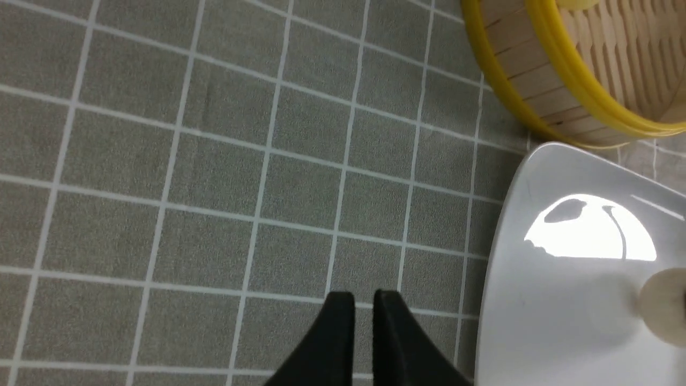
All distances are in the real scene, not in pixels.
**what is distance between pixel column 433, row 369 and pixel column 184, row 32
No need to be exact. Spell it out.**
nine inches

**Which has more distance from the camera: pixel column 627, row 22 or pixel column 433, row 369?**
pixel column 627, row 22

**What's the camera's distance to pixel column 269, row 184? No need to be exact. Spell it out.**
eleven inches

